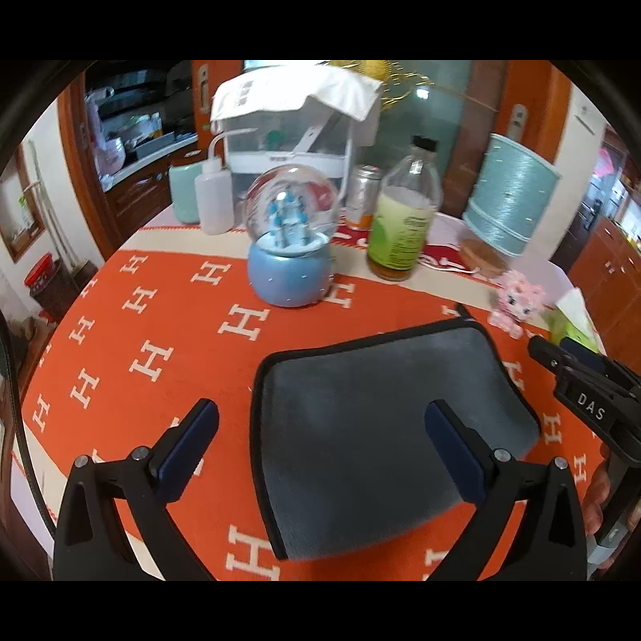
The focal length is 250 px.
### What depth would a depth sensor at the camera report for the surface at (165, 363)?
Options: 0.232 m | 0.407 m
0.232 m

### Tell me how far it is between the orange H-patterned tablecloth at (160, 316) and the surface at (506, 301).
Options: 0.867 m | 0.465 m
0.465 m

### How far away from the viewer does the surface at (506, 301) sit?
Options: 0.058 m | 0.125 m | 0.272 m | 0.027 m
0.272 m

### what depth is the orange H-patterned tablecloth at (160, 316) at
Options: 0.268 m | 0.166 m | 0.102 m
0.268 m

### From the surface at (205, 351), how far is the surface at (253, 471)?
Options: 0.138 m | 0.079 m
0.138 m

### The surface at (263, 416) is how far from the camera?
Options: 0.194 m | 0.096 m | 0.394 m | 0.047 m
0.194 m

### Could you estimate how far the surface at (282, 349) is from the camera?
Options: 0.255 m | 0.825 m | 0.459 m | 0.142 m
0.255 m

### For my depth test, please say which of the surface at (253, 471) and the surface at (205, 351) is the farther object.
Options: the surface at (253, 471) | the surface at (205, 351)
the surface at (205, 351)

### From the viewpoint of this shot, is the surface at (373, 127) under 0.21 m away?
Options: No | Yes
No

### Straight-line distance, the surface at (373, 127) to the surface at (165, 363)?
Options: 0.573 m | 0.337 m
0.573 m

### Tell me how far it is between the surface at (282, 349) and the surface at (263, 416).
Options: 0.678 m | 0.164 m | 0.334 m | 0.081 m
0.081 m

